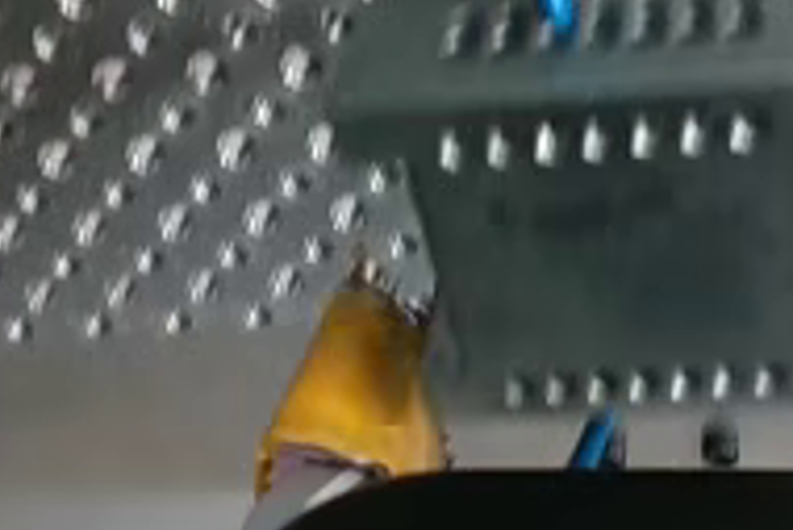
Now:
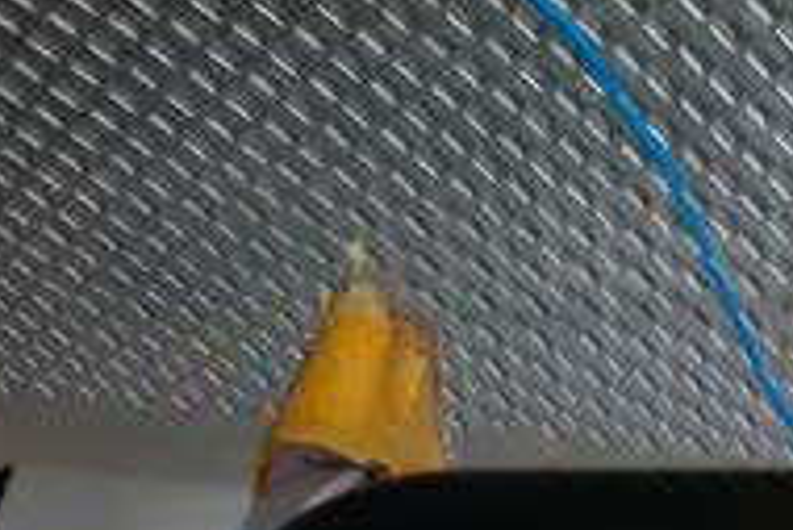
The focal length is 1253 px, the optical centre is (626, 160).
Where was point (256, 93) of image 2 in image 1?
out of view
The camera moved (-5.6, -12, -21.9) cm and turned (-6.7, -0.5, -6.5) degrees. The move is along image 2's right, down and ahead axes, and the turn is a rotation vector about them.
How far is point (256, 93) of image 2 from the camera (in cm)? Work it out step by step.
Same point in image 1: out of view, so can't triangulate
Depth by eye ≈ 41.2 cm
